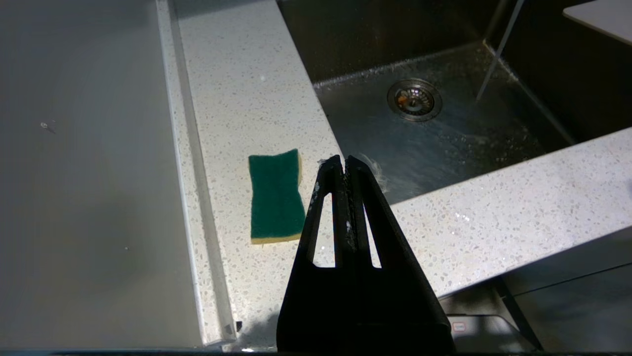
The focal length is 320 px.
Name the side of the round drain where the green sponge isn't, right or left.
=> right
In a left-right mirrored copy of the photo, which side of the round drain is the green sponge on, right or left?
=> right
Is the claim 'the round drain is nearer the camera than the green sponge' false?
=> yes
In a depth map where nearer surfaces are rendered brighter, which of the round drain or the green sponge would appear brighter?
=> the green sponge
